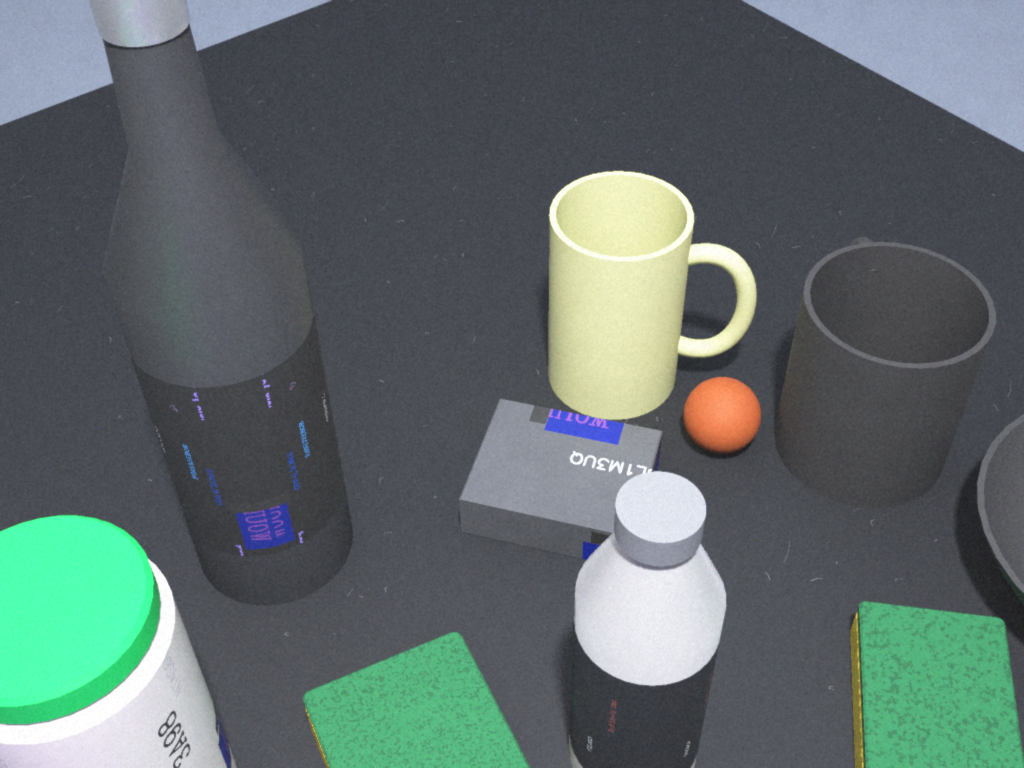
depth from camera for the mug at 627,297
Answer: I'd say 59.7 cm.
Find the depth of the spot at 607,535.
Answer: Its depth is about 57.8 cm.
Depth reading at the spot at 1019,462?
Answer: About 59.6 cm.
Distance of the bottle at 645,632 from camera < 30 cm? Reply YES or NO.
Answer: NO.
Tell me how far it is between the mug at 627,297 and the bottle at 645,632.
Answer: 21.9 cm
camera to the box at 553,477 distance pls
Answer: Around 59.8 cm.
Farther one, the spot at 617,191 or the spot at 59,731?
Answer: The spot at 617,191 is farther.
Distance of the ball at 722,415 from the lens?
Answer: It's about 61.5 cm away.
